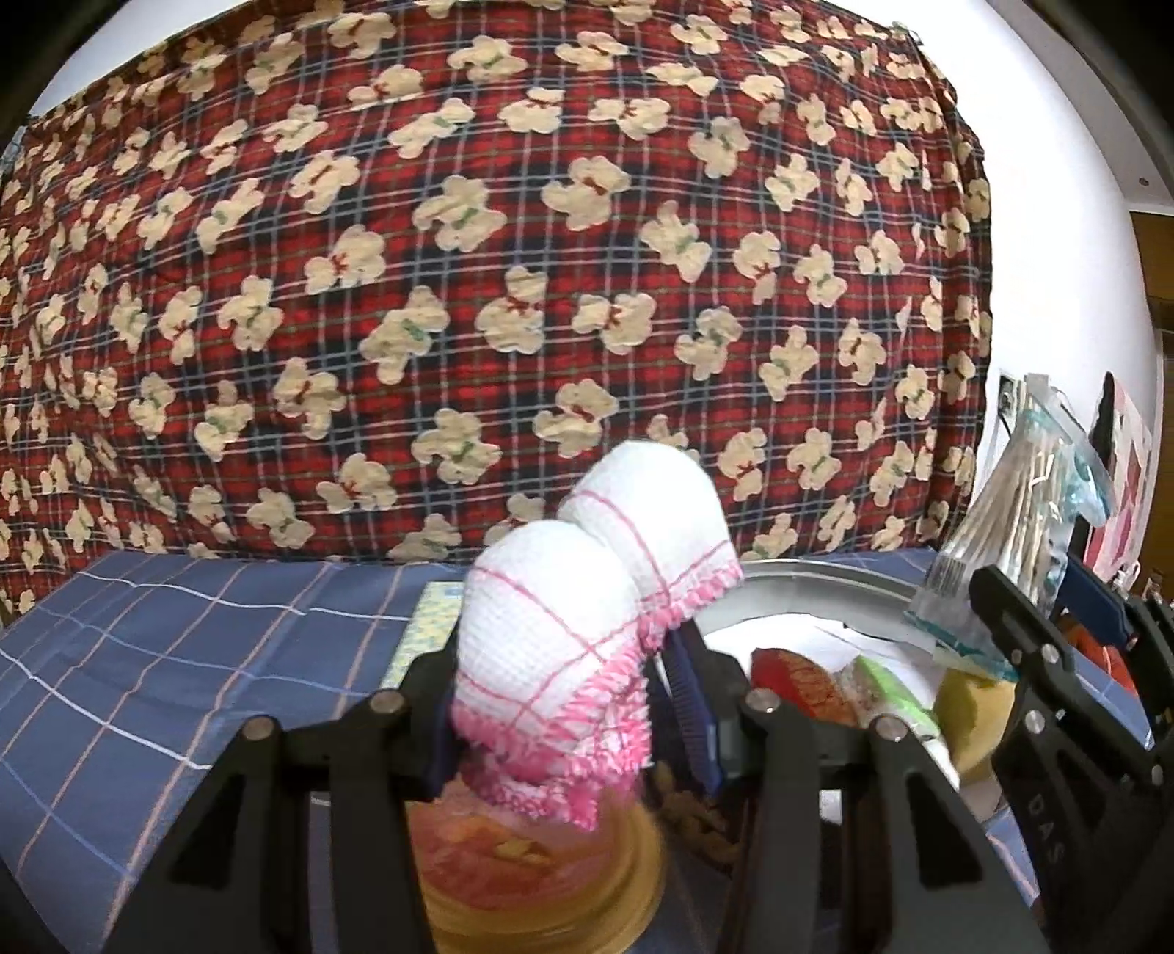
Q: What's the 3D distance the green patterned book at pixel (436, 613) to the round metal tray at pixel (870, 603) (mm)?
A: 337
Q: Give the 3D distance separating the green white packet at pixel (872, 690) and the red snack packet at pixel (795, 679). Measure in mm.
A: 49
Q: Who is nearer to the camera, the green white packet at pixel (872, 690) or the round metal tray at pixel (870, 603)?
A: green white packet
